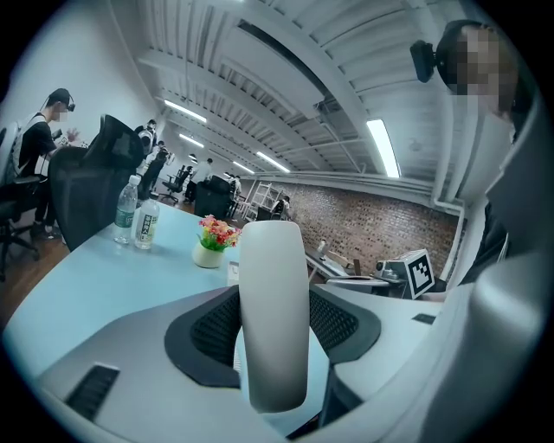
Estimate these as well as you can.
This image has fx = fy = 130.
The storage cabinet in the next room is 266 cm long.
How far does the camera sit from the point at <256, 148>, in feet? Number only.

13.1

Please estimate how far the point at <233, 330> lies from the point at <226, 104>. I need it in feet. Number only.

12.9

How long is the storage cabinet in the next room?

266 cm

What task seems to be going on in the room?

People seem to be operating or testing hand-held grippers while wearing headsets.

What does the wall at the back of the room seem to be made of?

Brick

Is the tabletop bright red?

No, it's pale blue.

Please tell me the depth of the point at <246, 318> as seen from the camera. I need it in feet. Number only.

0.3

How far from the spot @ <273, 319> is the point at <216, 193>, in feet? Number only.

5.1

